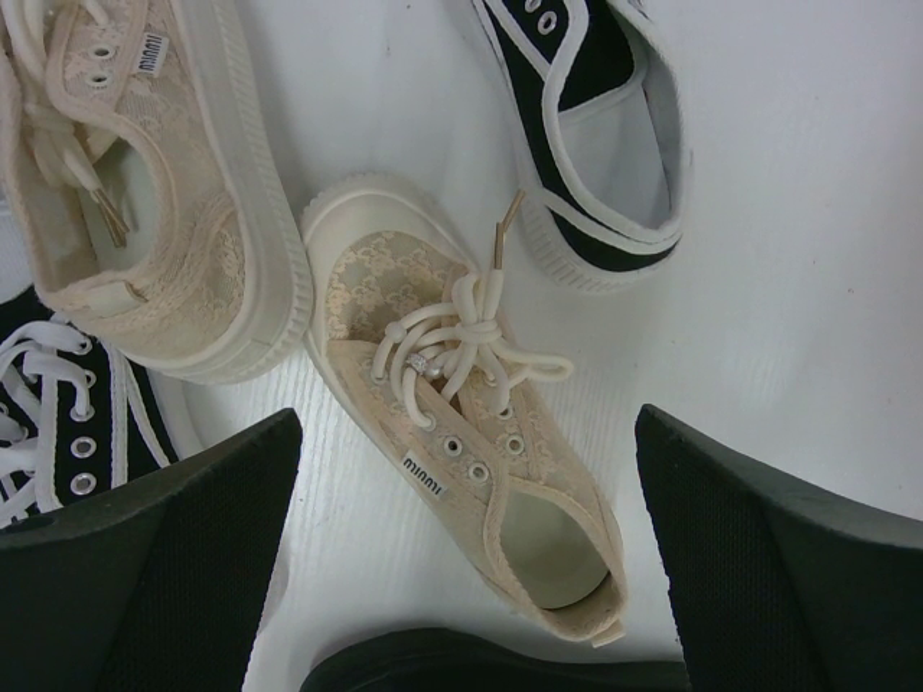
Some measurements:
Is the breadth of the beige shoe at pixel column 411, row 349 smaller than 5 inches?
yes
What's the range from the camera to the black shoe at pixel column 414, row 659? No need to be exact.
12 inches
Distance of the black-and-white shoe at pixel column 594, row 104 from the lens? No need to be exact.
11 inches
Distance of the beige shoe at pixel column 411, row 349 from the lens? No need to be exact.
10 inches
